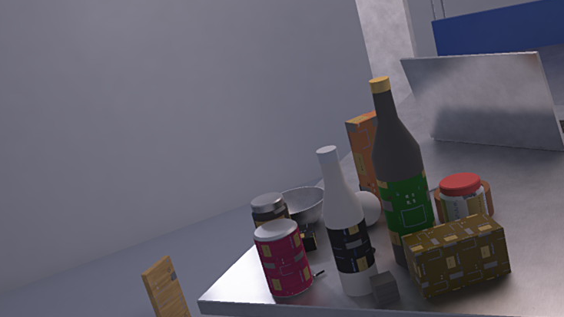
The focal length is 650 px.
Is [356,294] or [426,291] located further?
[356,294]

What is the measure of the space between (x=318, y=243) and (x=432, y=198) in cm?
24.5

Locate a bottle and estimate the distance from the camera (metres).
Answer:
(399, 172), 0.966 metres

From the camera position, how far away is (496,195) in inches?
46.67

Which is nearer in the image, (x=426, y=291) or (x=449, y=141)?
(x=426, y=291)

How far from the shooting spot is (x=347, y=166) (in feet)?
5.12

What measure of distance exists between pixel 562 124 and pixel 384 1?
115.6cm

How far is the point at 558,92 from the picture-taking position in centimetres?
166.2

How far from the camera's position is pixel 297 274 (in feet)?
3.36

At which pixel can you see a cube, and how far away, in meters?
[384,288], 0.934 meters

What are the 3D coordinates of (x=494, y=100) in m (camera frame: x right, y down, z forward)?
(0.443, -0.120, 1.346)

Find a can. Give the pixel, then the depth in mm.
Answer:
(283, 258), 1009 mm

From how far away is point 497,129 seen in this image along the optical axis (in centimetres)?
138.8

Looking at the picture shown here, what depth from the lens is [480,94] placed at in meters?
1.36

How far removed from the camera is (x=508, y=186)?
1.21 m

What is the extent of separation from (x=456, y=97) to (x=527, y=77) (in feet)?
0.66

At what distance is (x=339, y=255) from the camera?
96.9 cm

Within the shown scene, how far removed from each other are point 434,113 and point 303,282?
2.129 ft

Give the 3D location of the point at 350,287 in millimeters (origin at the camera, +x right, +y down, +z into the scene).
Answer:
(104, 197, 983)
